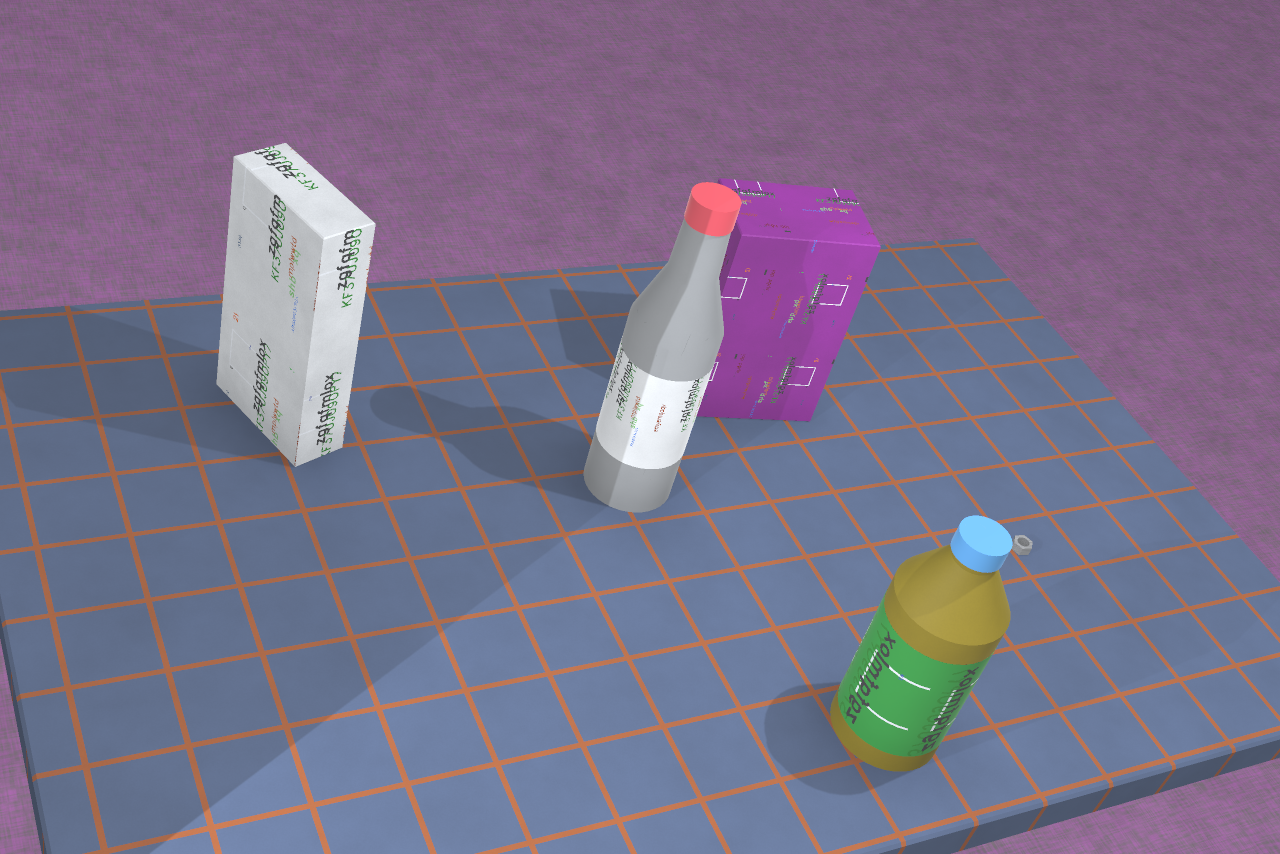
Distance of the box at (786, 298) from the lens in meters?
1.068 meters.
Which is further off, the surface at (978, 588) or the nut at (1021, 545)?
The nut at (1021, 545).
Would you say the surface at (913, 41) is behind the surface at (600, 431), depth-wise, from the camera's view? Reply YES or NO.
YES.
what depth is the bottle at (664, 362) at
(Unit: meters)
0.957 meters.
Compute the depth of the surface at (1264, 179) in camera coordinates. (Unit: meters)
3.039 meters.
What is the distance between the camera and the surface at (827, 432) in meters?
1.150 meters.
